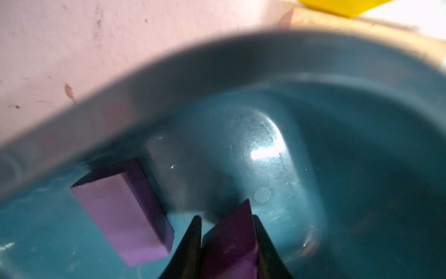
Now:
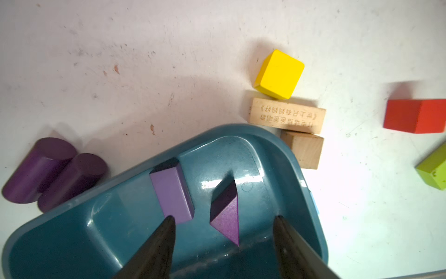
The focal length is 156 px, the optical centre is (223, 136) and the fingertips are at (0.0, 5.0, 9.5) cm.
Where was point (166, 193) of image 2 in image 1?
[112, 219]
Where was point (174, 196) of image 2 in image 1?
[129, 223]
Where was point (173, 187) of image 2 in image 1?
[124, 209]
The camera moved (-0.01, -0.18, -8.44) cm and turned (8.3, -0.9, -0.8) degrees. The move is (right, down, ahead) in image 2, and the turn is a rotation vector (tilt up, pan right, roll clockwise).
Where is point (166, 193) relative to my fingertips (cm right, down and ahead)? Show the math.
Same point in image 1: (112, 219)
Lens distortion: small
With the camera's turn undone = (112, 219) rotated by (-8.3, 0.9, 0.8) degrees = (104, 248)
Shift in x = 104 - 166 = -62 px
Pixels from centre = 104 - 223 = -119 px
Depth = (focal length * move right - pixels from centre * move ahead) / shift = (156 * (-0.01) - (-119) * (-8.44)) / (-62) = (-1.56 - 1004.36) / (-62) = -1005.92 / (-62) = 16.2 cm
Right of the camera: about -5.9 cm
Down from the camera: about 5.4 cm
From the fingertips = (right, down, depth) - fingertips = (-5.9, 5.4, 16.2) - (0.0, 5.0, 9.5) = (-5.9, 0.4, 6.7) cm
Between the fingers? no
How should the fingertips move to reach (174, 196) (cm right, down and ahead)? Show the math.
Same point in image 1: (129, 223)
Lens distortion: small
With the camera's turn undone = (129, 223) rotated by (-8.3, 0.9, 0.8) degrees = (122, 253)
Shift in y = 253 - 196 = 57 px
Pixels from centre = 253 - 136 = 117 px
Depth = (focal length * move down - pixels from centre * move ahead) / shift = (156 * (-0.18) - 117 * (-8.44)) / 57 = (-28.08 - (-987.48)) / 57 = 959.4 / 57 = 16.8 cm
Right of the camera: about -5.3 cm
Down from the camera: about 6.0 cm
From the fingertips = (right, down, depth) - fingertips = (-5.3, 6.0, 16.8) - (0.0, 5.0, 9.5) = (-5.3, 1.0, 7.3) cm
Between the fingers? no
